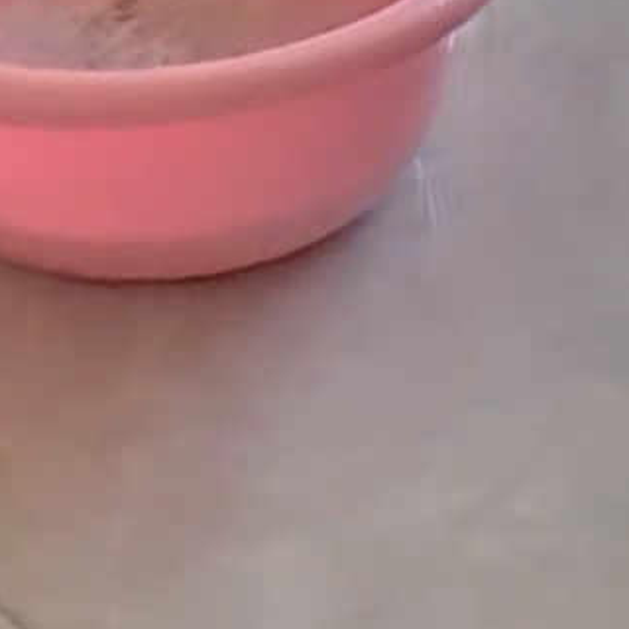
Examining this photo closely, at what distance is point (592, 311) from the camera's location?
0.62 m

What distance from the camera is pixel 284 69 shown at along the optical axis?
20.18 inches

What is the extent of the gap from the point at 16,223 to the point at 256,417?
0.14 m

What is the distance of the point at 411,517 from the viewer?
0.52 metres

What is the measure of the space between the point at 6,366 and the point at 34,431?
0.05 metres

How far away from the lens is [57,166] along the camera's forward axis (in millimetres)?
533

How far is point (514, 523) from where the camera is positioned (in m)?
0.52

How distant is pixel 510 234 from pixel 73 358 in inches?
8.88

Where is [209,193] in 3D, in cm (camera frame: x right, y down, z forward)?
(-4.3, -4.9, 54.5)

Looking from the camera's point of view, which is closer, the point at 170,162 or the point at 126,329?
the point at 170,162

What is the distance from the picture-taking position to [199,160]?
20.79 inches

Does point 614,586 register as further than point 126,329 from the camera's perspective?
No

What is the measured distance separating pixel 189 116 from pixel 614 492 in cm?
21.7

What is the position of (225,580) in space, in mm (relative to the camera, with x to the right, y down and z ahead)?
(-33, 99, 503)

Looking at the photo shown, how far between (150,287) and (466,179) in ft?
0.61

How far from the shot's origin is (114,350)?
0.60m

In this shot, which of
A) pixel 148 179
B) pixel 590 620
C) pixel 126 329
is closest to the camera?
pixel 590 620

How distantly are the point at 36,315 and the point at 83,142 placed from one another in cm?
12.7

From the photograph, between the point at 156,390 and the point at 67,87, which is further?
the point at 156,390

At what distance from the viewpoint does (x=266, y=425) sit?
563mm

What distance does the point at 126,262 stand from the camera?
0.59 m

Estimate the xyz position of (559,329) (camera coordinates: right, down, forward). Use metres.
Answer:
(0.109, 0.007, 0.617)

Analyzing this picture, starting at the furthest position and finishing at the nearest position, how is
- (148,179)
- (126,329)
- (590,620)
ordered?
1. (126,329)
2. (148,179)
3. (590,620)
